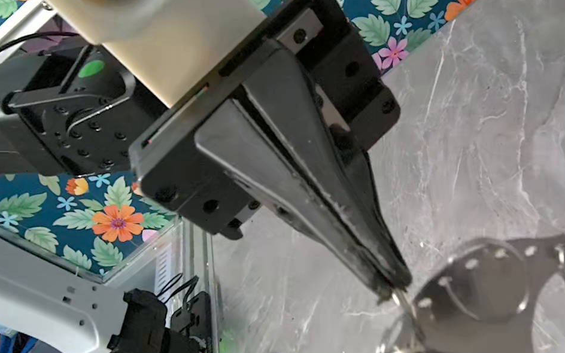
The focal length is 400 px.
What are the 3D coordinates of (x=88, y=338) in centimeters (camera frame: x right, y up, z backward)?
(-19.4, -15.4, -46.4)

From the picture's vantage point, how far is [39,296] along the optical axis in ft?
1.431

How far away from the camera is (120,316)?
49.4 cm

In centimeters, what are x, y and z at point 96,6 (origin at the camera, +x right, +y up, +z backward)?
(-4.7, 4.2, -11.1)

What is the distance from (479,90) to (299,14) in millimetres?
443

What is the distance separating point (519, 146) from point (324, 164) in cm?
40.5

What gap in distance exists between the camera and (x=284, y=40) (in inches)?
6.39

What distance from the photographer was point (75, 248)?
86.2 centimetres

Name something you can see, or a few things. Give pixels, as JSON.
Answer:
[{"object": "keyring", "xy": [486, 337]}]

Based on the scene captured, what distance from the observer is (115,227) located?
2.783 feet

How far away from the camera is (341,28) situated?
6.48 inches

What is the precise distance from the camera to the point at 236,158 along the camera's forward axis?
140 millimetres

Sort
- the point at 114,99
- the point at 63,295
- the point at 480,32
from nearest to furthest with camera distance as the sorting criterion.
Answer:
1. the point at 114,99
2. the point at 63,295
3. the point at 480,32

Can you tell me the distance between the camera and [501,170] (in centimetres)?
43.3

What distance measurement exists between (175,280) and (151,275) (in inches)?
3.54

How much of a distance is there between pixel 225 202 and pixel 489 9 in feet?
1.937

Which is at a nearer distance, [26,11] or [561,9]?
[561,9]

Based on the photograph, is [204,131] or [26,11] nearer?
[204,131]
